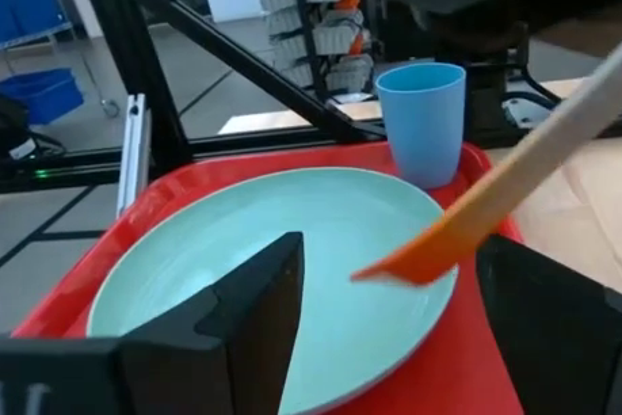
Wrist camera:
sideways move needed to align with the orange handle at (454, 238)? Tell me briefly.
It's 0.3 inches right.

